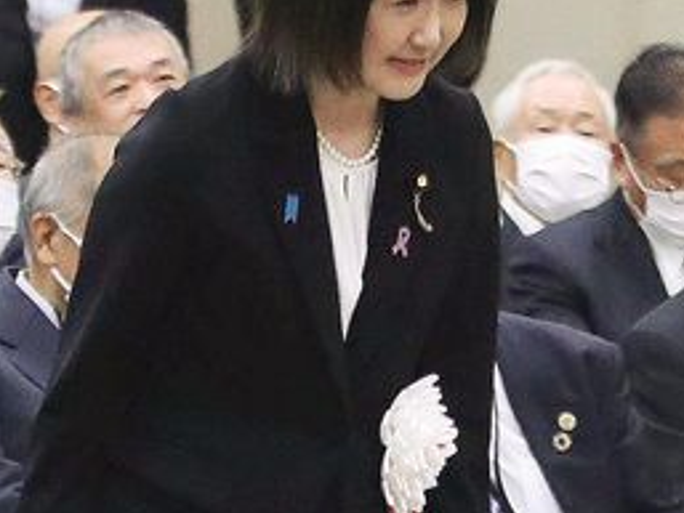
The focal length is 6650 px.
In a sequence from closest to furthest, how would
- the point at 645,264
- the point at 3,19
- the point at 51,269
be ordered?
1. the point at 51,269
2. the point at 645,264
3. the point at 3,19

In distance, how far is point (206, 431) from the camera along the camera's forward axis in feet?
23.0

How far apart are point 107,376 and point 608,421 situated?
3497 mm

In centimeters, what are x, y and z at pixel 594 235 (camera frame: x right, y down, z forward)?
(45, -4, 1195)

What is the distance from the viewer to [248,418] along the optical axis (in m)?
7.01

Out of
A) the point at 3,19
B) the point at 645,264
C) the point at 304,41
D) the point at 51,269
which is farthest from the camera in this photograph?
the point at 3,19

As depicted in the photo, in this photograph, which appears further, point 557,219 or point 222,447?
point 557,219

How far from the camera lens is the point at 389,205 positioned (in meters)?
7.10

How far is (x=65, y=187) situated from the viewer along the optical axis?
9857 mm

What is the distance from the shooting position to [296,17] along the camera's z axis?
683 centimetres

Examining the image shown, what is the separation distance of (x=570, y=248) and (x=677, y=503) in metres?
1.78

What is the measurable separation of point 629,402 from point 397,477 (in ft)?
11.3

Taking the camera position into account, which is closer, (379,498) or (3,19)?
(379,498)

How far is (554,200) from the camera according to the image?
13.5m

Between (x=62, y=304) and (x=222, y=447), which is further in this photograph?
(x=62, y=304)

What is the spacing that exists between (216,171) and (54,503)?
394mm

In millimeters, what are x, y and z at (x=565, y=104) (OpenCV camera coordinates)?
(458, -311, 13622)

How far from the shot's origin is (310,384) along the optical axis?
6983mm

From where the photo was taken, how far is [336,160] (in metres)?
7.06

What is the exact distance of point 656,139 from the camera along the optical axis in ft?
39.8

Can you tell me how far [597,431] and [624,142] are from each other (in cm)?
192

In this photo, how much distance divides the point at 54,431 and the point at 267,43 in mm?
466

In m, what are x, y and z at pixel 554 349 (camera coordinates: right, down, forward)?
(0.33, 0.15, 10.36)
